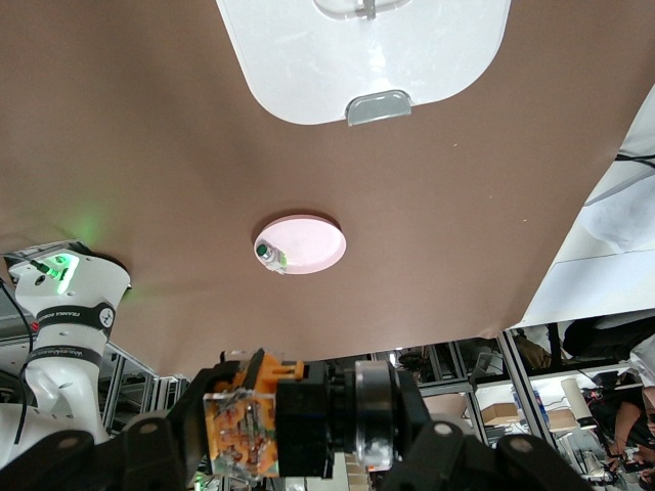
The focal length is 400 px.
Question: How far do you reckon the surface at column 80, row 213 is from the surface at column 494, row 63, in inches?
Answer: I get 27.6 inches.

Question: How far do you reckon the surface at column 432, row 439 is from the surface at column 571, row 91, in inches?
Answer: I get 25.4 inches.

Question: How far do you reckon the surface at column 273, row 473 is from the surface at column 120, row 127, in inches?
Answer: I get 22.3 inches.

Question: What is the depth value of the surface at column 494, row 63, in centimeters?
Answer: Somewhere near 53.6 centimeters.

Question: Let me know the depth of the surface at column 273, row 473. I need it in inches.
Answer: Maybe 5.2 inches.

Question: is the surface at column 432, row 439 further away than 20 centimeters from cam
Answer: no

